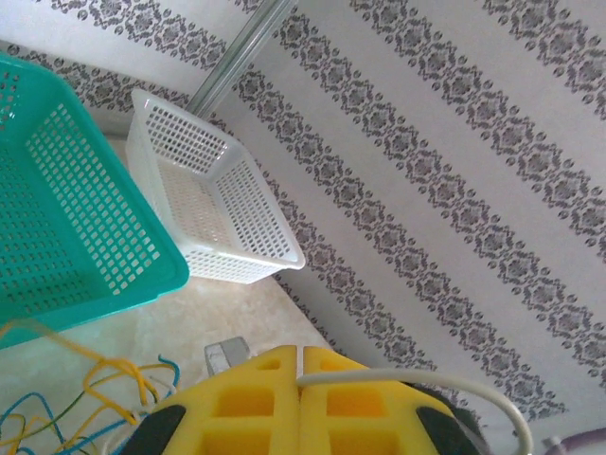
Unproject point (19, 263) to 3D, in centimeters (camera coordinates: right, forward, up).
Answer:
(-29.1, 38.6, -3.4)

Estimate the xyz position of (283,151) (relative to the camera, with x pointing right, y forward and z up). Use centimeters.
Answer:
(-2.7, 76.6, 16.3)

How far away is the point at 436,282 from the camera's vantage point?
27.20 inches

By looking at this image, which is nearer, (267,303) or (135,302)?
(135,302)

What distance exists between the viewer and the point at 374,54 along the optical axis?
2.191 feet

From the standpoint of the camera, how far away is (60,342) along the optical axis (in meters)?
0.365

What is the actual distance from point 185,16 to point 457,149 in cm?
51.0

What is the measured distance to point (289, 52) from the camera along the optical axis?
0.726 meters

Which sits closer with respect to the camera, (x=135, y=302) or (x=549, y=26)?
(x=135, y=302)

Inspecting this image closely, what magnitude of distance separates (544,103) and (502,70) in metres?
0.085

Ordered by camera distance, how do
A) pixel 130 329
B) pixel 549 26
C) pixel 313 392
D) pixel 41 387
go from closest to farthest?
pixel 313 392
pixel 41 387
pixel 130 329
pixel 549 26

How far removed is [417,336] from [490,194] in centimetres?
29.5

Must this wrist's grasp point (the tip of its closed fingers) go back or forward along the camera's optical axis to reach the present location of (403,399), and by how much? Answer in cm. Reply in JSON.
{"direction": "back", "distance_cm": 2.7}

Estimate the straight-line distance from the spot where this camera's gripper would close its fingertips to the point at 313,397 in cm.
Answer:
2.7

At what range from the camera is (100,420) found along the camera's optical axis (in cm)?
34.5

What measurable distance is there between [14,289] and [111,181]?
0.151 metres

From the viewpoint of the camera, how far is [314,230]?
76.7cm

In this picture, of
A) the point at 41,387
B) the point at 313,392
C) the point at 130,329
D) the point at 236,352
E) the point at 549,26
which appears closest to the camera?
the point at 313,392

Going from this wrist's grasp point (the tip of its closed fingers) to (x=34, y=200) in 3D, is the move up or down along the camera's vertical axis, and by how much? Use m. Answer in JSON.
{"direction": "up", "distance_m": 0.071}

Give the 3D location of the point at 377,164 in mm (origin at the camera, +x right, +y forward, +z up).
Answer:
(151, 698, 124)

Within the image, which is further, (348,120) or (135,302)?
(348,120)

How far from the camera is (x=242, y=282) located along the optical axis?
0.625 meters

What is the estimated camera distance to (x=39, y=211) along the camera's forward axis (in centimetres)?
44.6

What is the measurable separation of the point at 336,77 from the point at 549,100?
13.98 inches

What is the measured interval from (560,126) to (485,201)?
0.513ft

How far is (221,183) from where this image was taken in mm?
775

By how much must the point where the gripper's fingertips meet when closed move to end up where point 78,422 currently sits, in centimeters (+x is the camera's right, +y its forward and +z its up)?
(-19.8, 23.8, -13.8)
